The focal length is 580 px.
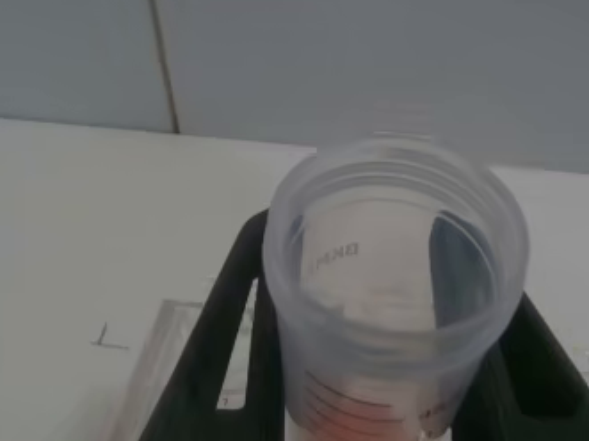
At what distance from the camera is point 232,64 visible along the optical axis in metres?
0.323

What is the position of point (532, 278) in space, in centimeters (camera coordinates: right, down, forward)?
(12.2, 3.0, 29.0)

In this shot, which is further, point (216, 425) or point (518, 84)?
point (518, 84)

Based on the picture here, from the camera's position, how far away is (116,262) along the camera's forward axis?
297 millimetres

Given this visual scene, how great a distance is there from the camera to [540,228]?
31.3 centimetres

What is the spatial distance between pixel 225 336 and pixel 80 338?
0.650 feet

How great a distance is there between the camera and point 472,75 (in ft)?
1.001

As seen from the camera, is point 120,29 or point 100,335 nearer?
point 100,335

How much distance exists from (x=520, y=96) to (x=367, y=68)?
8.3cm

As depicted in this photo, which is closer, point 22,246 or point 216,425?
point 216,425

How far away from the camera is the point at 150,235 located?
1.017 ft

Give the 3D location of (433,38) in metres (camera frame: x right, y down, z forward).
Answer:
(0.070, -0.092, 0.296)

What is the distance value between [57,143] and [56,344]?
5.89 inches

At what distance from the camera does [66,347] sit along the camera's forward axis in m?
0.260

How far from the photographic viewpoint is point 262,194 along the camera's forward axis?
332mm

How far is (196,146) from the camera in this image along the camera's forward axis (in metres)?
0.356

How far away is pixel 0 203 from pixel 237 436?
0.302 m
